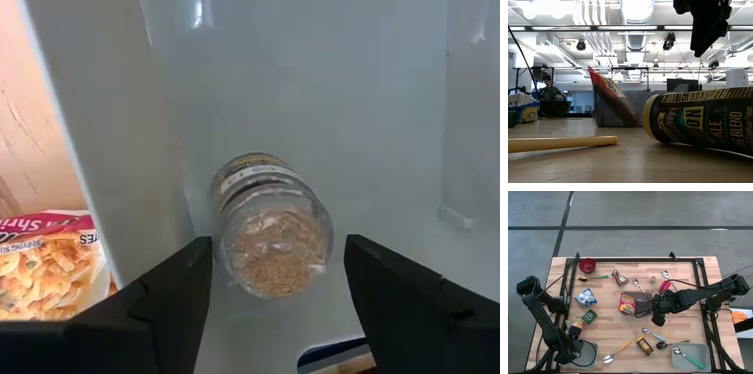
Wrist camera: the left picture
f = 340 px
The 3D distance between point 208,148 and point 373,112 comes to 7.4 cm.
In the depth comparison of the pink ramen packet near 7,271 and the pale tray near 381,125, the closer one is the pink ramen packet.
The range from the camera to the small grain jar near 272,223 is 9.2 cm.
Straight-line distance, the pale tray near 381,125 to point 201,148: 8.0 cm.
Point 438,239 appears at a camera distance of 16.9 cm.
